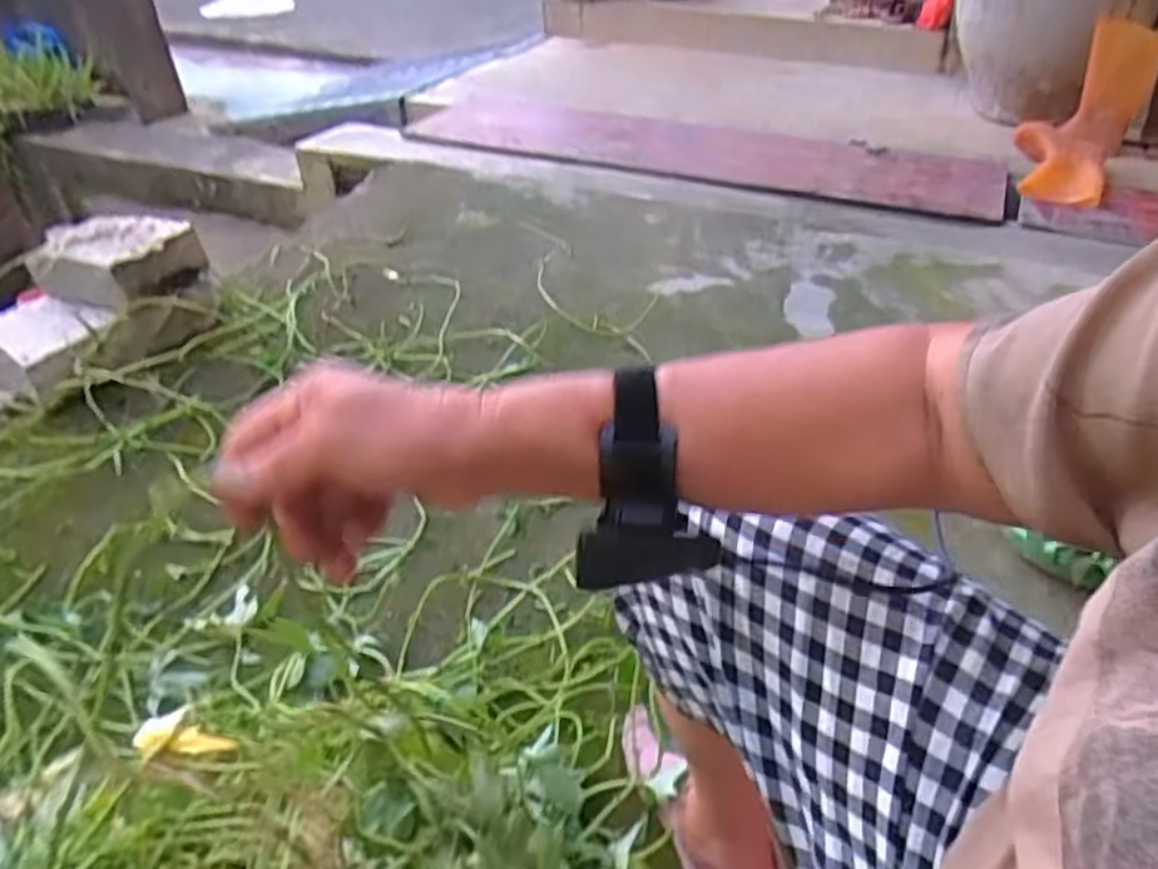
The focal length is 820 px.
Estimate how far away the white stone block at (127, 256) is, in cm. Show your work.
Edges: (33, 282), (198, 240)
Physical span ≈ 33.6 cm
Span in pixels = √((198 - 33)² + (282 - 240)²) = 170 px
Distance = focal length × physical span / span in pixels = 820 × 33.6 / 170 = 162.1 cm
